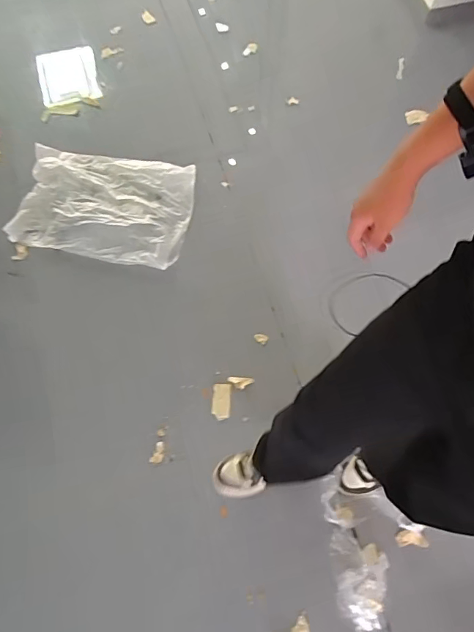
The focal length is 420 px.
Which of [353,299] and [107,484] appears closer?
[353,299]

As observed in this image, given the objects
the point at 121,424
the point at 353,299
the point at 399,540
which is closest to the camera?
the point at 353,299

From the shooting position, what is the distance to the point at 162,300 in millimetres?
1461

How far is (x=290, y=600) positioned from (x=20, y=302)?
1332 mm

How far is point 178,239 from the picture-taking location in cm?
158.6

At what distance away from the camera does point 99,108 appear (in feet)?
6.569

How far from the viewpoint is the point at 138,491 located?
4.254 ft

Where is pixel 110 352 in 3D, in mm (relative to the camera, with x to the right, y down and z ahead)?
(-430, 125, 1453)

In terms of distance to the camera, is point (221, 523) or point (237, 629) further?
point (221, 523)

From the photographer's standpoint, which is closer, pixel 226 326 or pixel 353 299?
pixel 353 299

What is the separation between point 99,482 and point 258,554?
1.724ft

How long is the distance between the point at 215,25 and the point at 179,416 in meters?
1.827

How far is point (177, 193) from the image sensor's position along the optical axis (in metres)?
1.664

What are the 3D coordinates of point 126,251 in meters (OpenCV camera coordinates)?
(-0.409, -0.238, 1.571)

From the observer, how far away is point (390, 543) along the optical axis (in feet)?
3.945

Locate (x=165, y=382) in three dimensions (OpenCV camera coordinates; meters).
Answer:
(-0.236, 0.219, 1.398)

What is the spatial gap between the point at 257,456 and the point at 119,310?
2.267 ft

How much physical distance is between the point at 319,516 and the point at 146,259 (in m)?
1.031

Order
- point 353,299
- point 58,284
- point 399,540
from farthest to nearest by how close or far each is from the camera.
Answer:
point 58,284 → point 399,540 → point 353,299

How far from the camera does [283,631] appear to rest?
1132 millimetres

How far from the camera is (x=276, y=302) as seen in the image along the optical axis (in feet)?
4.705

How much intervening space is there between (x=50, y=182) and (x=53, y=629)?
4.999 feet

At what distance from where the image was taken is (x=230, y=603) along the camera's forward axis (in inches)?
46.11
